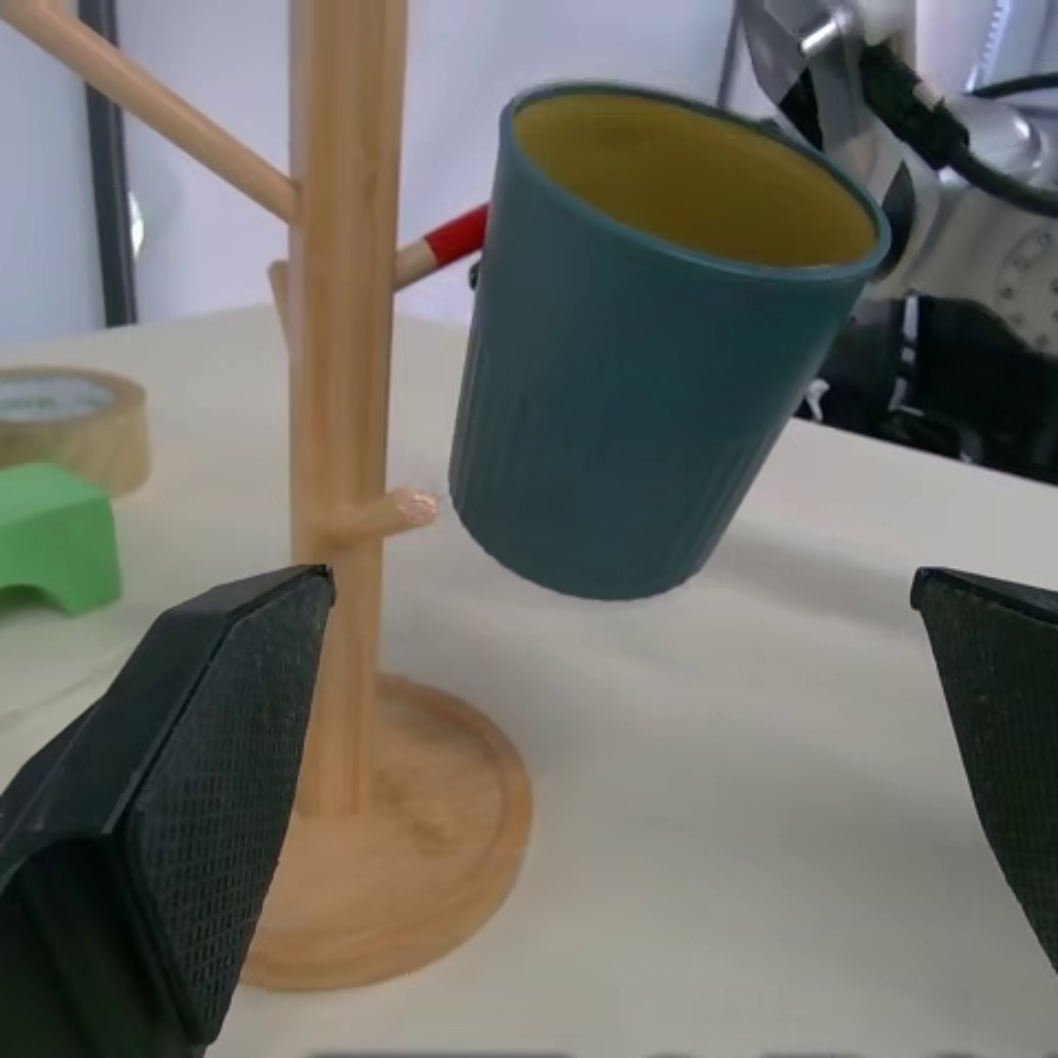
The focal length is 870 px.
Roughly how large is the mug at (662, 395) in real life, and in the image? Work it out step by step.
Real size ~ 12.9 cm
Opposite edges: (632, 598), (705, 107)
Size in pixels = sqrt((705 - 632)**2 + (598 - 107)**2) = 496 px
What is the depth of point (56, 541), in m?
0.350
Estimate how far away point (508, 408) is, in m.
0.211
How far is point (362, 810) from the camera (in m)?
0.270
